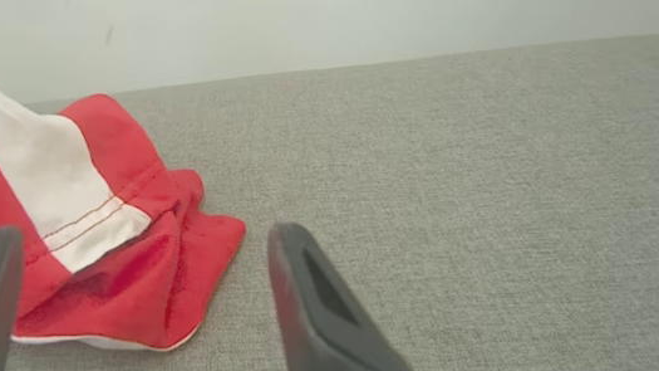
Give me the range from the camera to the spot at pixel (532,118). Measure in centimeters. 36.5
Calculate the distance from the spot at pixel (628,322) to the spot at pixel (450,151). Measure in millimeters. 123
